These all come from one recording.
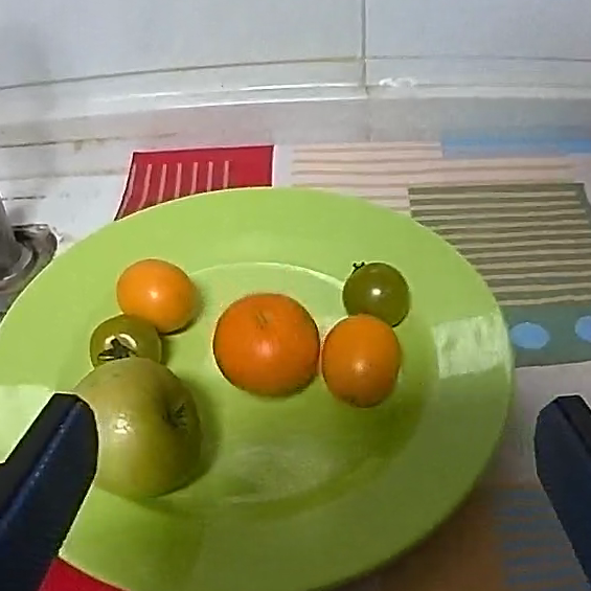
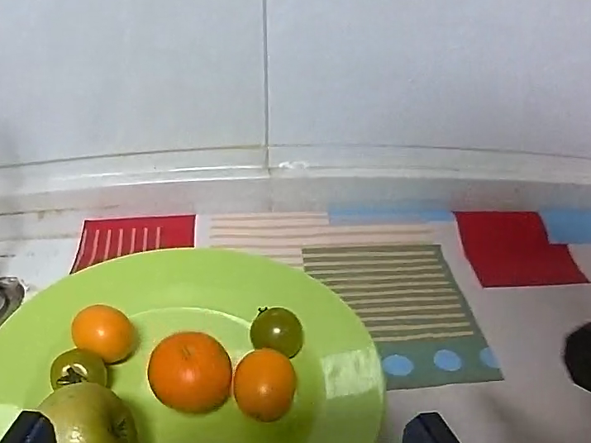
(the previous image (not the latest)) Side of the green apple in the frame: left.
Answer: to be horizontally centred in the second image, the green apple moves right.
